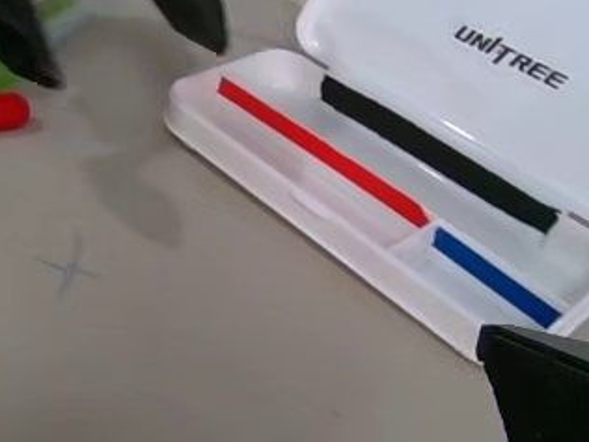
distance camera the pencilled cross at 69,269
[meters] That's 0.268 metres.
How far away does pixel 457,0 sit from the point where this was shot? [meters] Roughly 0.352 metres from the viewpoint.
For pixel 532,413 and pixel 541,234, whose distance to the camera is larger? Pixel 541,234, I'd say.
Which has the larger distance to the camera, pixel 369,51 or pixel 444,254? Probably pixel 369,51.
